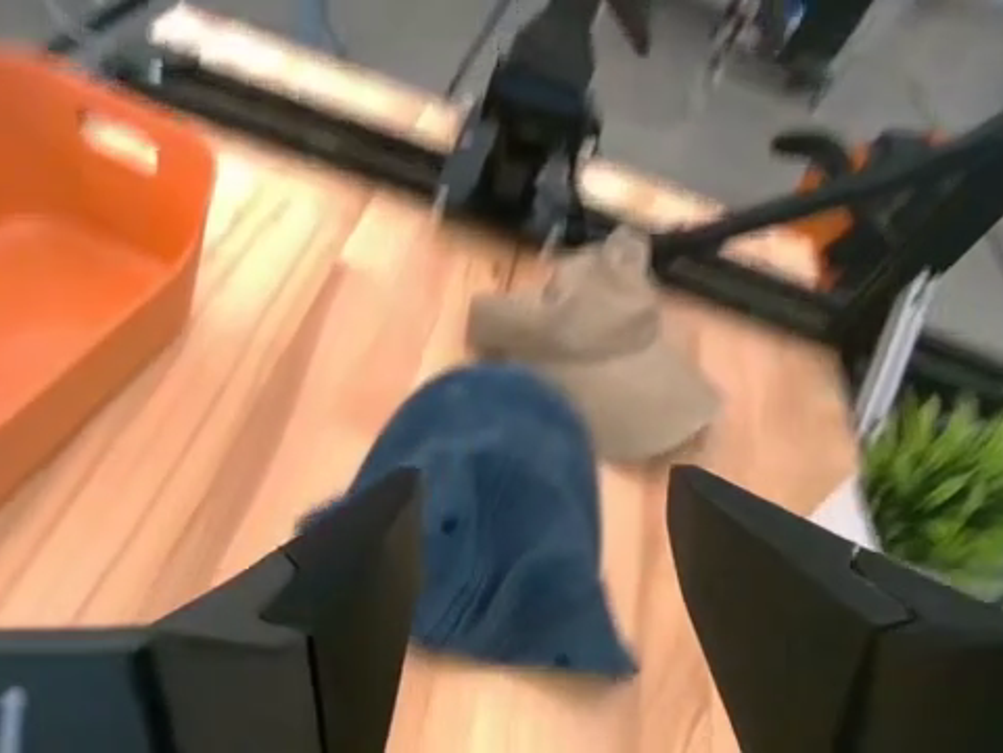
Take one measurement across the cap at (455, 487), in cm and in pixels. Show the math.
Physical size: about 17.0 cm
Edges: (434, 380), (489, 661)
Apparent size = sqrt((489 - 434)^2 + (661 - 380)^2) = 286 px
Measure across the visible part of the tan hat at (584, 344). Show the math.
Physical size: about 15.2 cm
Edges: (551, 278), (640, 458)
Apparent size = sqrt((640 - 551)^2 + (458 - 278)^2) = 201 px
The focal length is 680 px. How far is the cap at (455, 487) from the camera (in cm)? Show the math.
Depth = focal length * physical size / apparent size = 680 * 17.0 / 286 = 40.4 cm
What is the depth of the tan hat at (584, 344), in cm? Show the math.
Depth = focal length * physical size / apparent size = 680 * 15.2 / 201 = 51.4 cm
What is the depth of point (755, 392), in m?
0.602
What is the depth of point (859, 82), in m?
4.046
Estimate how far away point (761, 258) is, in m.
0.733
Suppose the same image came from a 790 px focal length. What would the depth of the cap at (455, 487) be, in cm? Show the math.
Depth = focal length * physical size / apparent size = 790 * 17.0 / 286 = 47.0 cm
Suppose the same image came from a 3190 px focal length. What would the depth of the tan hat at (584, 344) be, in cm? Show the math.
Depth = focal length * physical size / apparent size = 3190 * 15.2 / 201 = 241.2 cm
